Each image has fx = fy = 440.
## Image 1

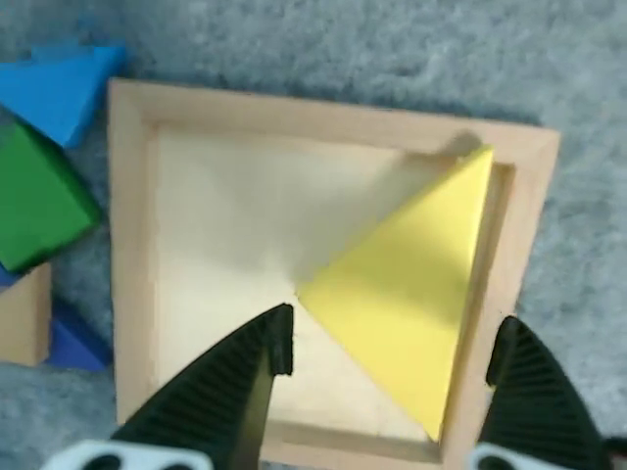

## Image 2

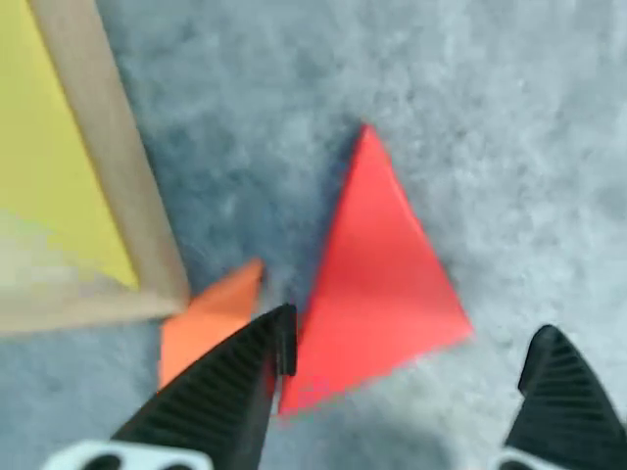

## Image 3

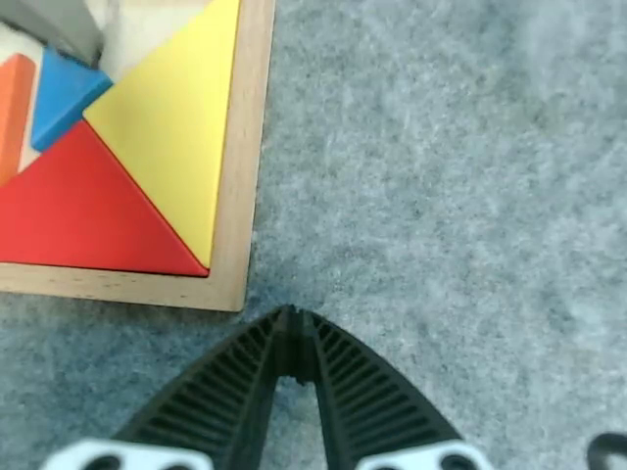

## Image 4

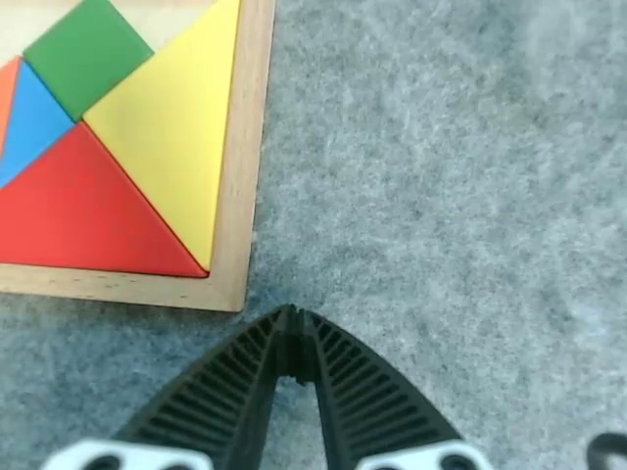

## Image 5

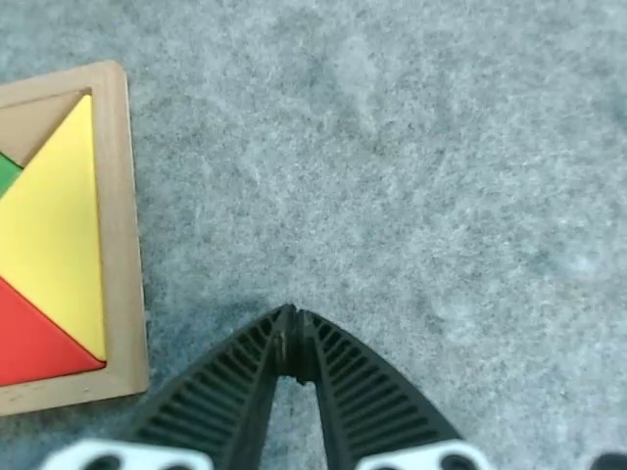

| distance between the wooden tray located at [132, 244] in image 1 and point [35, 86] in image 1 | 5.1 cm. |
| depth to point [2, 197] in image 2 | 10.7 cm. |
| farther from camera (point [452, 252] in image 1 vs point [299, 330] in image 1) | Point [299, 330] in image 1. |
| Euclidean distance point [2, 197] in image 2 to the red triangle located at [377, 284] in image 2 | 9.6 cm. |
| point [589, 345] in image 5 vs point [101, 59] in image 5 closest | Point [589, 345] in image 5. |
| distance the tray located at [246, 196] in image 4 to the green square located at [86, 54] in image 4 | 7.3 cm. |
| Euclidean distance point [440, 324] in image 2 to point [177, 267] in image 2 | 7.5 cm. |
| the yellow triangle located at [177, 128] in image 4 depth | 14.1 cm. |
